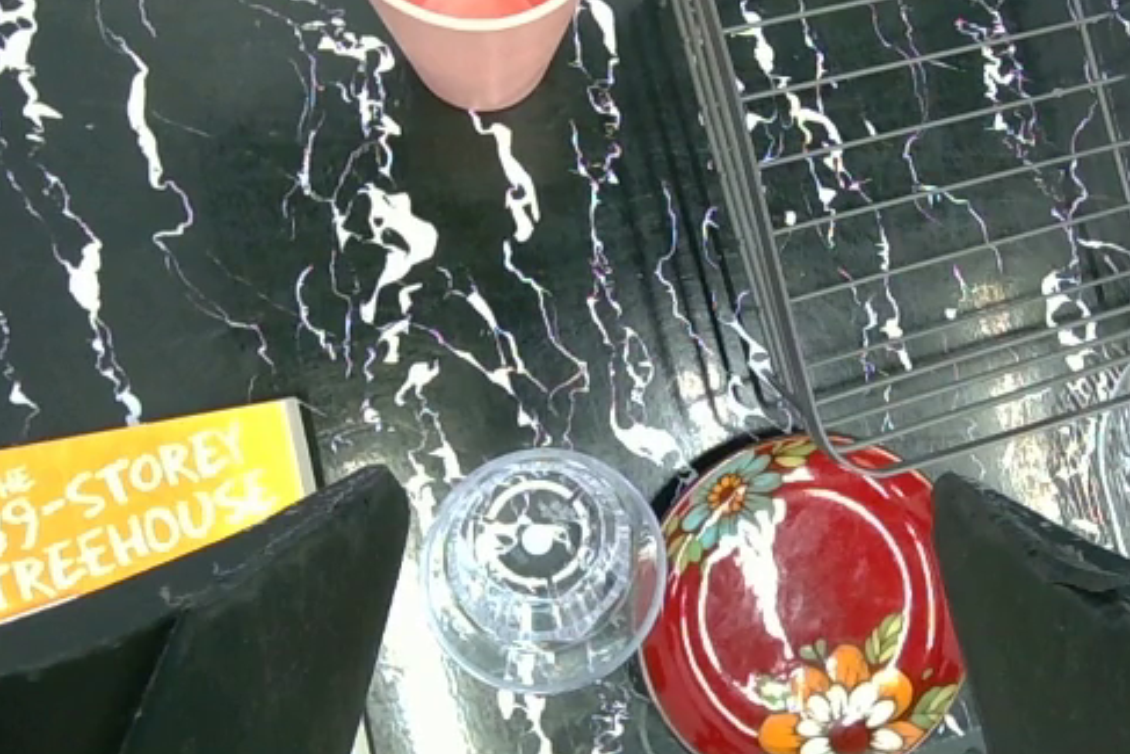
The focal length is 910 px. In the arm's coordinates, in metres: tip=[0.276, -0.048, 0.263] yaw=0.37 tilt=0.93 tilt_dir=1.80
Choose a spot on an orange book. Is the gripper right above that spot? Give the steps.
Orange book: at (47, 520)
Spot straight below the gripper: (568, 437)
Gap right in the picture ≈ -0.196 m
Gap up in the picture ≈ -0.033 m
Picture right, in the arm's axes = (cos(yaw), sin(yaw)) = (cos(0.37), sin(0.37)) = (0.932, 0.362)
Picture up, in the arm's axes = (-sin(yaw), cos(yaw)) = (-0.362, 0.932)
Move = gap right · picture right + gap up · picture up = -0.196 · (0.932, 0.362) + (-0.033) · (-0.362, 0.932) = (-0.171, -0.102) m
Goal = tip + move = (0.276, -0.048) + (-0.171, -0.102) = (0.105, -0.150) m
Distance to move = √((-0.171)² + (-0.102)²) = 0.199 m
Lined up (within 0.02 m)? 0.199 ≥ 0.02, so no
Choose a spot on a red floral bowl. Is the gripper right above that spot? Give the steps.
Red floral bowl: at (801, 648)
Spot straight below the gripper: (568, 437)
Gap right in the picture ≈ 0.106 m
Gap up in the picture ≈ -0.095 m
Picture right, in the arm's axes = (cos(yaw), sin(yaw)) = (cos(0.37), sin(0.37)) = (0.932, 0.362)
Picture up, in the arm's axes = (-sin(yaw), cos(yaw)) = (-0.362, 0.932)
Move = gap right · picture right + gap up · picture up = 0.106 · (0.932, 0.362) + (-0.095) · (-0.362, 0.932) = (0.133, -0.050) m
Goal = tip + move = (0.276, -0.048) + (0.133, -0.050) = (0.409, -0.098) m
Distance to move = √(0.133² + (-0.050)²) = 0.142 m
Lined up (within 0.02 m)? 0.142 ≥ 0.02, so no
